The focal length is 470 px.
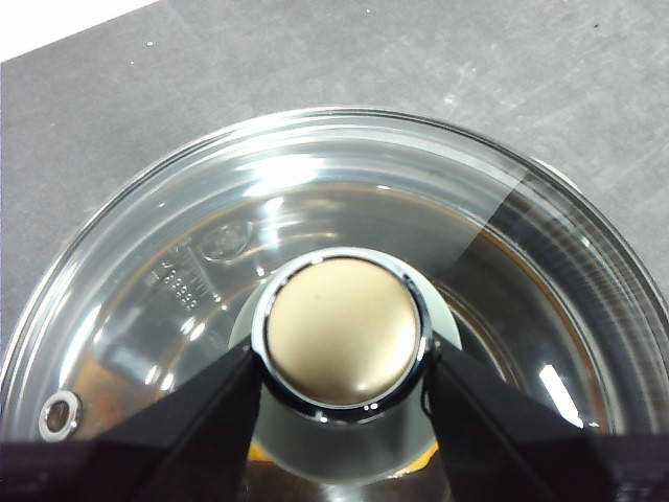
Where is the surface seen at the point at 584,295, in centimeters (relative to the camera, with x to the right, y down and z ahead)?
(8.9, 1.6, 17.6)

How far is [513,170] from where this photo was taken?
0.189m

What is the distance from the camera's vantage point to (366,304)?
112 mm

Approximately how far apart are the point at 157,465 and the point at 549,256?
15.8 cm

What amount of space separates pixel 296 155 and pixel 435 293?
0.321 feet

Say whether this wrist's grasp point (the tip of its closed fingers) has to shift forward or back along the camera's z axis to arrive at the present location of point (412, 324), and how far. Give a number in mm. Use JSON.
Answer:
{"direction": "back", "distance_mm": 23}

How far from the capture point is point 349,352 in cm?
10.7

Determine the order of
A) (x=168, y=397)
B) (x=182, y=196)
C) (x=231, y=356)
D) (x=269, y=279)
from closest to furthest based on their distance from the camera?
(x=168, y=397)
(x=231, y=356)
(x=269, y=279)
(x=182, y=196)

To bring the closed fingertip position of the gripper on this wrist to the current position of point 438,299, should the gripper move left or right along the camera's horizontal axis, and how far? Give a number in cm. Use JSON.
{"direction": "right", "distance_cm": 2.7}

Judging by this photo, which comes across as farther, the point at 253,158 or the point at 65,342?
the point at 253,158

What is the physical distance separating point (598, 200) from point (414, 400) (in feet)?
1.102

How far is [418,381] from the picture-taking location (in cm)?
10.8

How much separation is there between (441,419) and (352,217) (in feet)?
0.360

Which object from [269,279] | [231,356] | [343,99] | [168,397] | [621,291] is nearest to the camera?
[168,397]

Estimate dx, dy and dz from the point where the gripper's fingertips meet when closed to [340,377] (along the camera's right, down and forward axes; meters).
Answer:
(0.000, 0.001, -0.028)

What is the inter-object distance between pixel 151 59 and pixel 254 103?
125 mm

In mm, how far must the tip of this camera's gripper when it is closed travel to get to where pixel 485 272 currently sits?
88

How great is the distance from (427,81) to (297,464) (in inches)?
16.06

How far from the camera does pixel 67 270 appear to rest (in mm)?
175

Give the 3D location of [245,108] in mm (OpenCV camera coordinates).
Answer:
(-90, -132, 438)

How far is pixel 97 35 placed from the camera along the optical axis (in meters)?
0.493

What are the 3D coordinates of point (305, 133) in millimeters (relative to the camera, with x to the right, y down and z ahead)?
(-16, -50, 200)

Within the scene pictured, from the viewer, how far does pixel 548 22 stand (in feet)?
1.610

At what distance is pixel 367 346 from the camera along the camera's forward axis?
10.8 centimetres

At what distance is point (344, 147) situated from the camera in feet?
0.659

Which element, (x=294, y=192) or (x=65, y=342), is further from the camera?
(x=294, y=192)

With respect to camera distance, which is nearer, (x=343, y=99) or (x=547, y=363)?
(x=547, y=363)
